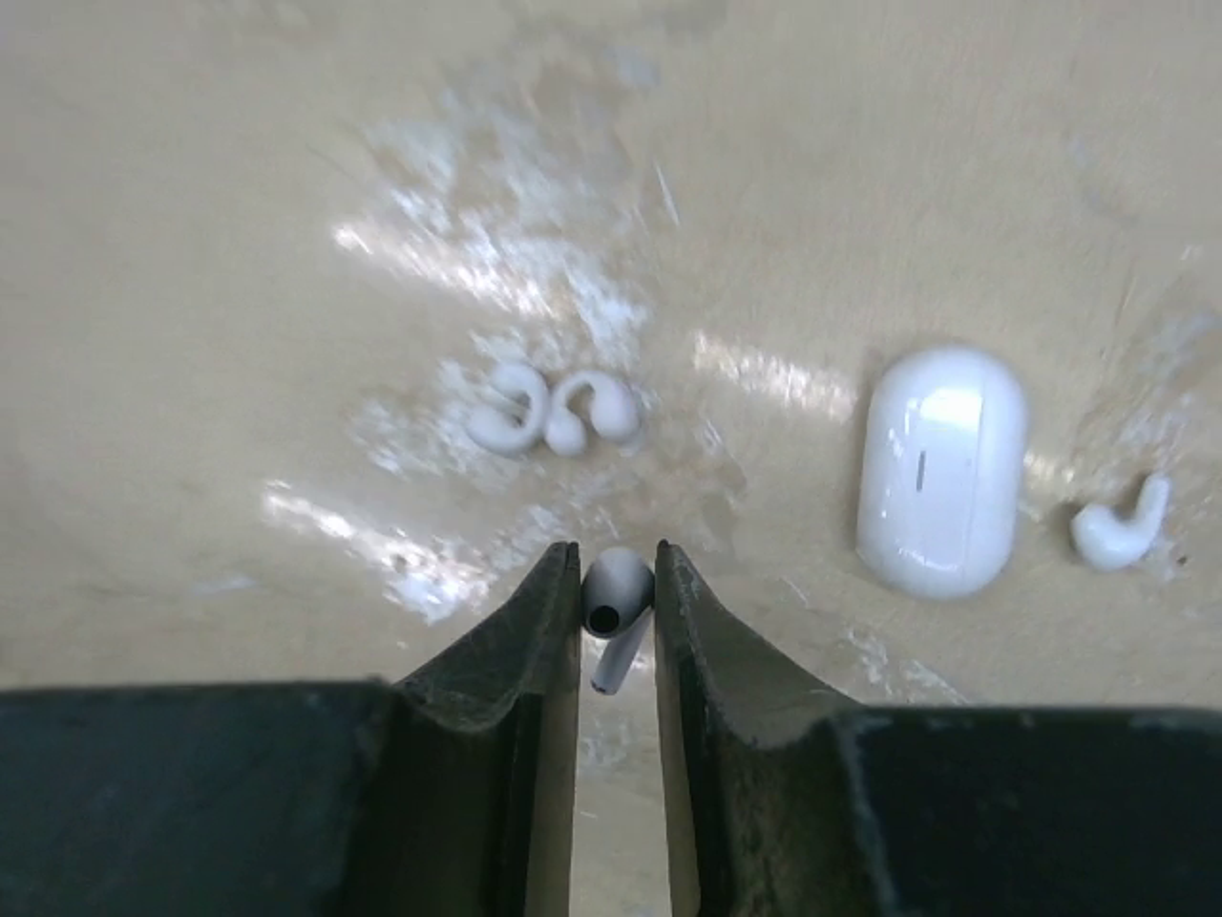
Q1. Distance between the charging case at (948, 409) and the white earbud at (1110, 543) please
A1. 0.058 metres.

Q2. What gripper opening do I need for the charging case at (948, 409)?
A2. 0.039 metres.

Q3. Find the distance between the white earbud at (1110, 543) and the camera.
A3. 0.196 metres.

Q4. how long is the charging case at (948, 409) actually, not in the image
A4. 0.064 metres.

